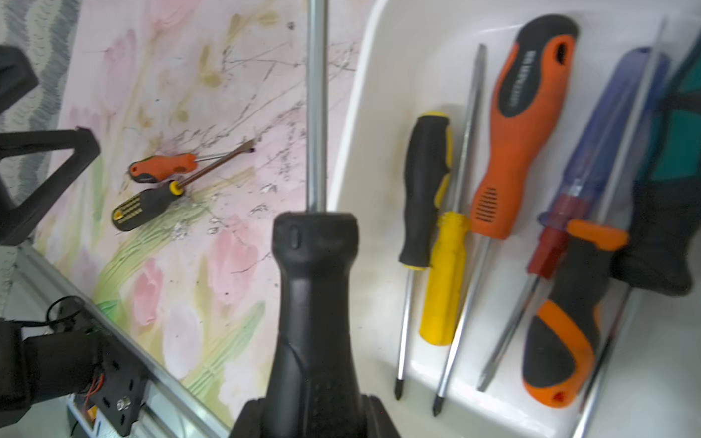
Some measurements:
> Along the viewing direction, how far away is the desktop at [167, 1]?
0.367 m
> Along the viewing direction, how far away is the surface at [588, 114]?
0.186 m
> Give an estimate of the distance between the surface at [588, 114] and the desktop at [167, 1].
0.420 m
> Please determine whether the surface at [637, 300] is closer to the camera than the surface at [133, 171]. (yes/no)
Yes
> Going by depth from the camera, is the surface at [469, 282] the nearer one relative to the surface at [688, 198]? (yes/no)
No
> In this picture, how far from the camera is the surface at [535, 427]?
0.182 m
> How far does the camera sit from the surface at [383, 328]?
0.218 m
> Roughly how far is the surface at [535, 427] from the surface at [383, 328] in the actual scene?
0.088 m
